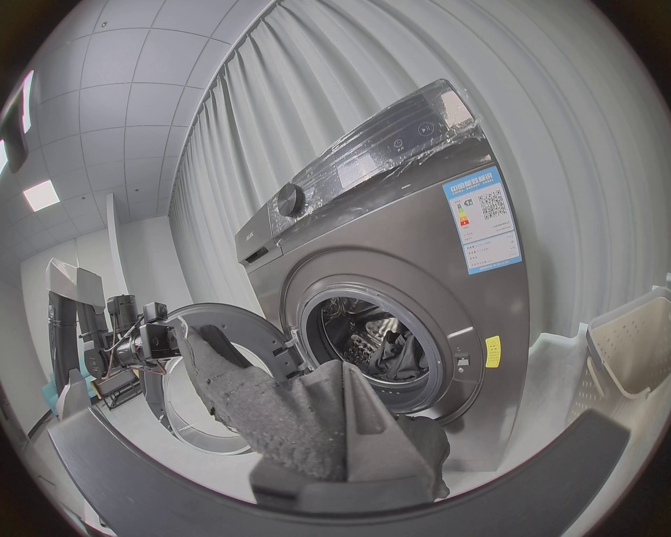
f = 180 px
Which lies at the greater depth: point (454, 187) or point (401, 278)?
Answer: point (401, 278)
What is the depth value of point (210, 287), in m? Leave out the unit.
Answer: 2.10
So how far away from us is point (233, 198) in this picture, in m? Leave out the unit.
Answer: 1.28
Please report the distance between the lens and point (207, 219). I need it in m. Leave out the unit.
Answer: 1.63
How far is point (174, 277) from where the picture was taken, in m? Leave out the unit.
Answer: 2.85
